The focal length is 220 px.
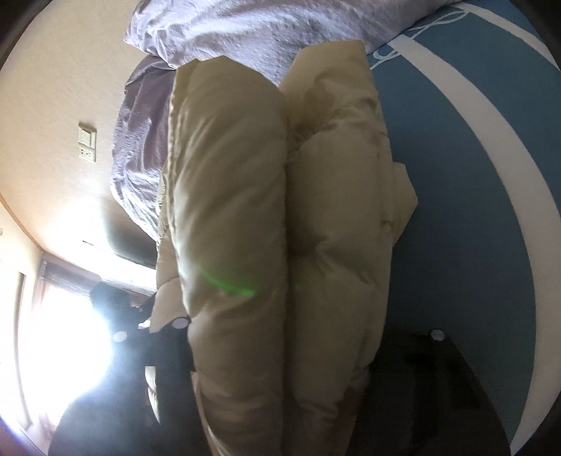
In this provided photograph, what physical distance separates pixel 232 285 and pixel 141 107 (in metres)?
0.46

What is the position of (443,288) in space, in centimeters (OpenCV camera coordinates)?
(7.7, 2.8, 7.8)

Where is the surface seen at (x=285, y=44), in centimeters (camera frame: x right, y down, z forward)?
(0.7, -21.0, 17.7)

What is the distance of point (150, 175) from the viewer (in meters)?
0.40

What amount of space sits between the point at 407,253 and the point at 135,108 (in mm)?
499

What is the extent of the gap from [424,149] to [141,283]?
296.1 centimetres

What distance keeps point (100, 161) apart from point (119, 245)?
2.050 feet

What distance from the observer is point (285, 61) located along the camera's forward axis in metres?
0.20

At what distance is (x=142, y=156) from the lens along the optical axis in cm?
38.7

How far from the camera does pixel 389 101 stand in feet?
0.46

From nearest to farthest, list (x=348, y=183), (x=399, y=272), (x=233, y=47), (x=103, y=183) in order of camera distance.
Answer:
(x=348, y=183), (x=399, y=272), (x=233, y=47), (x=103, y=183)

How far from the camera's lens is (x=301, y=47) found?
7.17 inches

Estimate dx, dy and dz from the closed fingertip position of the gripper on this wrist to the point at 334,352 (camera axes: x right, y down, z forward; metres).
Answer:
(0.014, -0.002, -0.077)

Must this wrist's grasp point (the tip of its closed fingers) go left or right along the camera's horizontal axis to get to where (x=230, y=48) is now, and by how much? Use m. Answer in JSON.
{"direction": "left", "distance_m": 0.062}

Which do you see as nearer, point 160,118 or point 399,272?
point 399,272

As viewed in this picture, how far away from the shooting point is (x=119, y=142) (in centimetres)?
37.9

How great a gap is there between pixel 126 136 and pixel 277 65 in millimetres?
369

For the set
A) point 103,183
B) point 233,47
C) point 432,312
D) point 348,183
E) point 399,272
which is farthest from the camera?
point 103,183

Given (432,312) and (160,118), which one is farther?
(160,118)

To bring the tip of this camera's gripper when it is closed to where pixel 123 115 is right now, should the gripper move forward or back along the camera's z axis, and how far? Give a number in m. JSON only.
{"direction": "forward", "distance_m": 0.206}

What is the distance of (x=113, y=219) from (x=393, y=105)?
123.5 centimetres

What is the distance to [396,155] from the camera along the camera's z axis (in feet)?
0.41

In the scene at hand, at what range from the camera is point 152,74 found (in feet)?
0.94

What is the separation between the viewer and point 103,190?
692 mm

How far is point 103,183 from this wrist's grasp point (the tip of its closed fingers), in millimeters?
917

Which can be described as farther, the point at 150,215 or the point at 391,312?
the point at 150,215

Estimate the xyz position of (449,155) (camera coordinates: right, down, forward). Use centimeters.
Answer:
(9.9, -4.3, 9.1)
